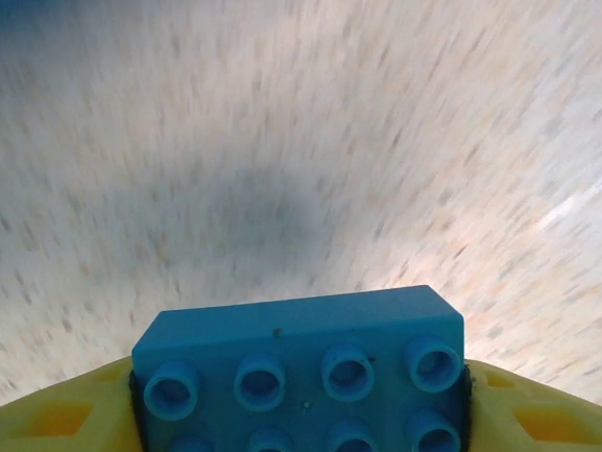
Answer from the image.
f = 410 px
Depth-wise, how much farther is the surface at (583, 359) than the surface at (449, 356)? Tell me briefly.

That's about 8.4 cm.

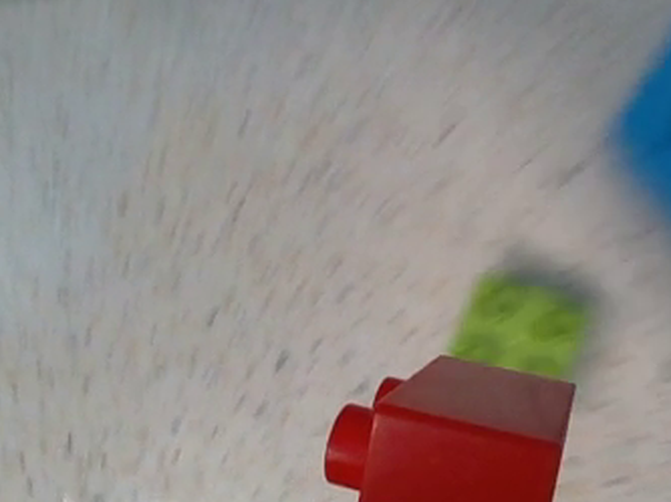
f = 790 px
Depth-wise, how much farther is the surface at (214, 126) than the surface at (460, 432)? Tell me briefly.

That's about 19.2 cm.

